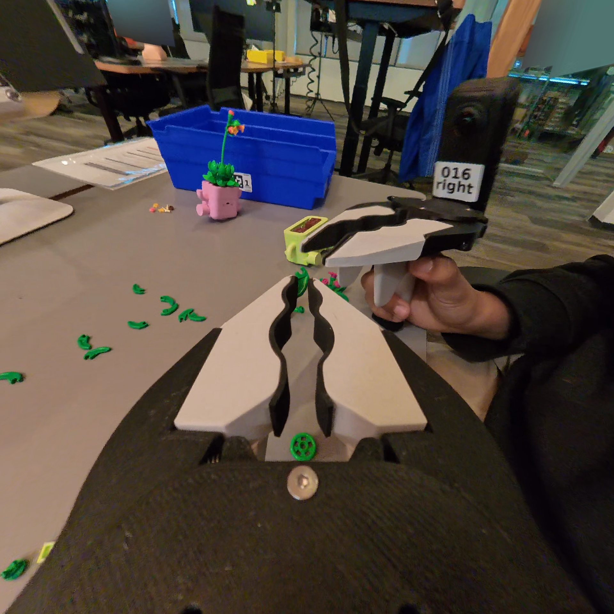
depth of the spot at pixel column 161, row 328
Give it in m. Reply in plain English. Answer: 0.253 m from the camera.
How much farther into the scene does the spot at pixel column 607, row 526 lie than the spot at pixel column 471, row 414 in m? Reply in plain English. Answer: The spot at pixel column 607, row 526 is farther by 0.062 m.
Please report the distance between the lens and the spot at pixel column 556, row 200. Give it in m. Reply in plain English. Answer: Somewhere near 2.573 m.
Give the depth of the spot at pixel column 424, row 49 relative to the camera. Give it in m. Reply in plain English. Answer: 4.938 m, roughly.
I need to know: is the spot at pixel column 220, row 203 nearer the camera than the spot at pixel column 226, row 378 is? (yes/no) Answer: no
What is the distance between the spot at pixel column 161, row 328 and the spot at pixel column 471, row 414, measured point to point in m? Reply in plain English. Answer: approx 0.263 m
